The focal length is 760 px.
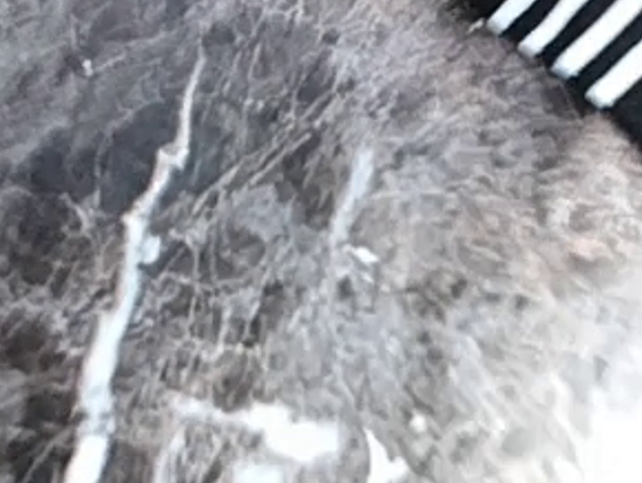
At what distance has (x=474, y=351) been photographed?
0.393 ft

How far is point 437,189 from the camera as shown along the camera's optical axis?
12.9cm

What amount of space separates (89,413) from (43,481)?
1.4cm

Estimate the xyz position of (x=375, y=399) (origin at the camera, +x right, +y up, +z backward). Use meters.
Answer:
(0.008, -0.025, -0.117)

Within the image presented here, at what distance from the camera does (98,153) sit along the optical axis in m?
0.13

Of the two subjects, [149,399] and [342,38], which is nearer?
[149,399]

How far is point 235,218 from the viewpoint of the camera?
0.13 meters

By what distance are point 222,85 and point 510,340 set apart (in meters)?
0.07

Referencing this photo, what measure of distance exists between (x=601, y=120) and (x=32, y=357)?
109mm

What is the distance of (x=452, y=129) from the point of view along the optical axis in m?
0.13

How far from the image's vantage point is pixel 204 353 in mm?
120

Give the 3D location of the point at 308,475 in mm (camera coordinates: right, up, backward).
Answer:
(-2, -36, -114)

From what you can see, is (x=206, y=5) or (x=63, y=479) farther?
(x=206, y=5)

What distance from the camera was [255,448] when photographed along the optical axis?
115mm

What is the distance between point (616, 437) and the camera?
0.377 ft

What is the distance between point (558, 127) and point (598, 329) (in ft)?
0.12

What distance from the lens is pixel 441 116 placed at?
0.437ft

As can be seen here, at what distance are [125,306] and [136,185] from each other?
0.071ft

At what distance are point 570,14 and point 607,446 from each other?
0.271ft

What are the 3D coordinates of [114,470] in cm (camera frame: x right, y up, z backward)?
(-3.3, -3.6, -11.4)

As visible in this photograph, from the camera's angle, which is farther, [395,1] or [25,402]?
[395,1]
